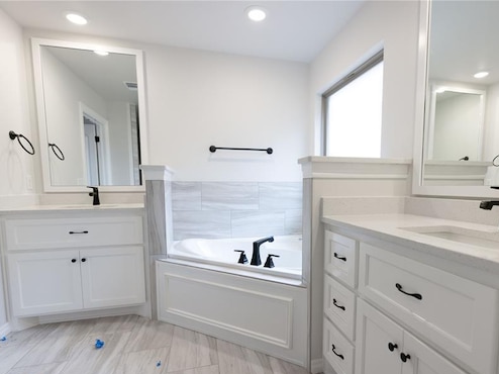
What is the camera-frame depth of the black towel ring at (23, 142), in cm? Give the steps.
Edges: (8, 131), (35, 154)
Real size parallel to the image plane ~ 26.6 cm
Size in the image = sqrt((35 - 8)**2 + (154 - 131)**2) = 35 px
Focal length ~ 280 px
Depth = focal length * real size / size in the image = 280 * 26.6 / 35 = 212.8 cm
